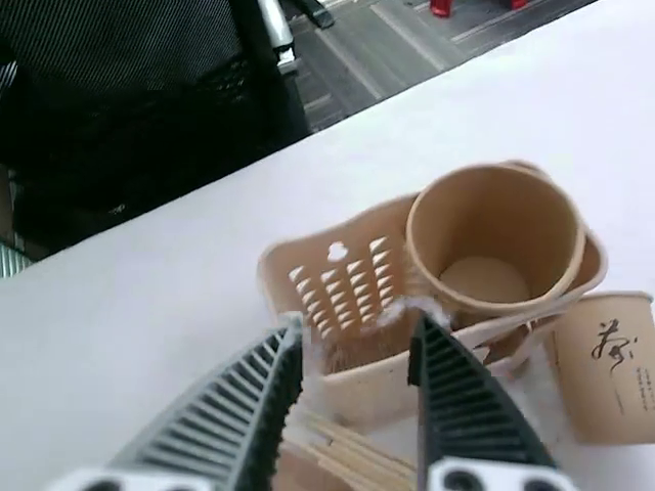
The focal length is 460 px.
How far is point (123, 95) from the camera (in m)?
0.60
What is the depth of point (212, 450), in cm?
8.2
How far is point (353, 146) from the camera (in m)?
0.41
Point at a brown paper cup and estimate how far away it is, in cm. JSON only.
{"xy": [601, 350], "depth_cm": 25.4}
